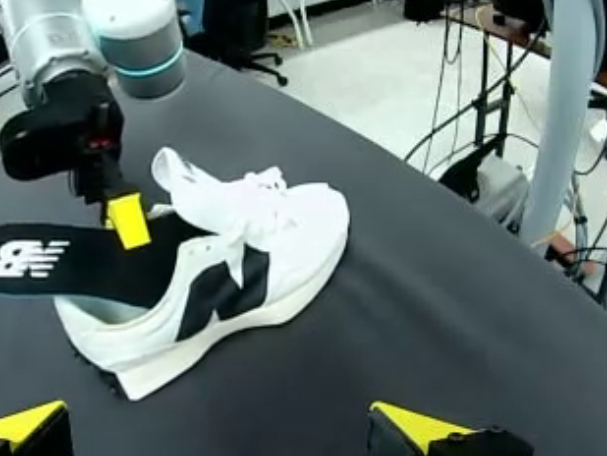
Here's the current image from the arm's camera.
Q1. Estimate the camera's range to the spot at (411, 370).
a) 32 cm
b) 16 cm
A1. a) 32 cm

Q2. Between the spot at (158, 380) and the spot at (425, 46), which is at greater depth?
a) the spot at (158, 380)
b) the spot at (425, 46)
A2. b) the spot at (425, 46)

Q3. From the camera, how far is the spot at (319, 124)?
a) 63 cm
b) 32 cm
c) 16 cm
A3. a) 63 cm

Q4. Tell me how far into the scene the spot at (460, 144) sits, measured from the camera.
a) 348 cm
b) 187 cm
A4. b) 187 cm

